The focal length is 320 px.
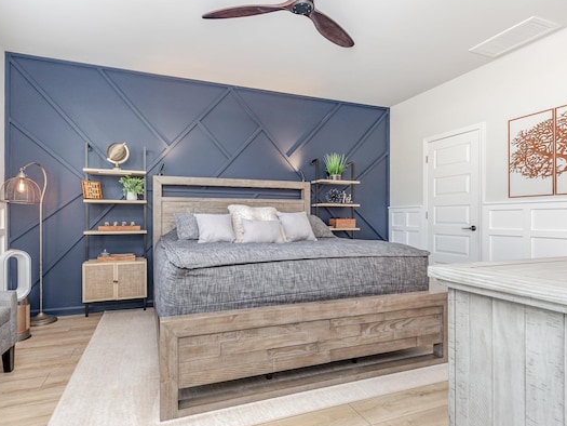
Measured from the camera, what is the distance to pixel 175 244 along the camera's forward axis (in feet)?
8.53

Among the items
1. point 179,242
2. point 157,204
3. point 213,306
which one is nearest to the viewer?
point 213,306

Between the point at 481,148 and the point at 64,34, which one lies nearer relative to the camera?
the point at 64,34

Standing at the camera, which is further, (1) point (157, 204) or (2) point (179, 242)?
(1) point (157, 204)

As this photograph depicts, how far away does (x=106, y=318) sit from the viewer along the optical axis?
3.18 meters

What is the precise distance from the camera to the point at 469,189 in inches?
158

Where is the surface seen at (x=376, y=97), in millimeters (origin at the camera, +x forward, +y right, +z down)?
(4731, 1332, -1672)

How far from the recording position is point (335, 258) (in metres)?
2.13

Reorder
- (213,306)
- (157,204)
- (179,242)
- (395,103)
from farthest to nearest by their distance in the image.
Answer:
(395,103) > (157,204) > (179,242) > (213,306)

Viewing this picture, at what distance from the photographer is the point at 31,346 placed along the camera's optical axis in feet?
7.98

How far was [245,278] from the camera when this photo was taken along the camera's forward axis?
6.08 feet

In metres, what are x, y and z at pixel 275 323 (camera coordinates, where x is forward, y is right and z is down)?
(1.83, -0.05, 0.64)

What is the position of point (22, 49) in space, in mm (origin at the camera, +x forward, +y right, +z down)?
(3111, -2710, -1696)

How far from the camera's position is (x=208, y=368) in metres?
1.68

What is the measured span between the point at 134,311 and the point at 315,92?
364cm

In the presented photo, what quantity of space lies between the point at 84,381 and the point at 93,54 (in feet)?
10.3

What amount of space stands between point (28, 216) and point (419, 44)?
446 centimetres

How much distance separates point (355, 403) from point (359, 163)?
12.2ft

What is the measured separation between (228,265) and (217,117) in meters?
2.77

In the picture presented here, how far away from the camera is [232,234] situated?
316cm

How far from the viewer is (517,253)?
3.46 meters

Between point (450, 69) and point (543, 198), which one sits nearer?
point (543, 198)

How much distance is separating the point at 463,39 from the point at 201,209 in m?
3.25
